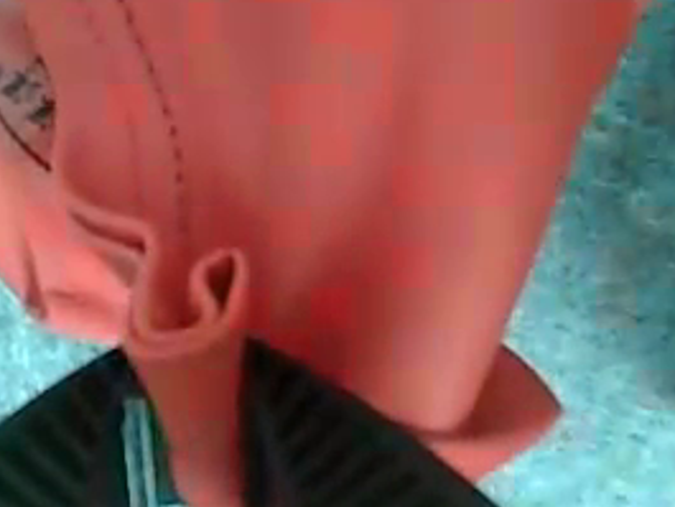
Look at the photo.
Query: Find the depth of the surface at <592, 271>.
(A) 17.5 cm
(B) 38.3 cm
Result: A
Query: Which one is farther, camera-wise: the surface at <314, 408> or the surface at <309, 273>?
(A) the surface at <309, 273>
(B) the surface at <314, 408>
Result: A
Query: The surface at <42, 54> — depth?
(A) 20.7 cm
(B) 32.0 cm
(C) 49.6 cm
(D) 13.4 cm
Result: D
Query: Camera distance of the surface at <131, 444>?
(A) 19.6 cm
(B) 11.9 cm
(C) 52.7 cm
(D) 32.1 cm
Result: B
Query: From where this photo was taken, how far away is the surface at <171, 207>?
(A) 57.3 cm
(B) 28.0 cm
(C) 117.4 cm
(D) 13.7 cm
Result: D
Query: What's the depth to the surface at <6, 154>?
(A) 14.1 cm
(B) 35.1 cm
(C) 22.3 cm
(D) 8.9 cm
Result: A
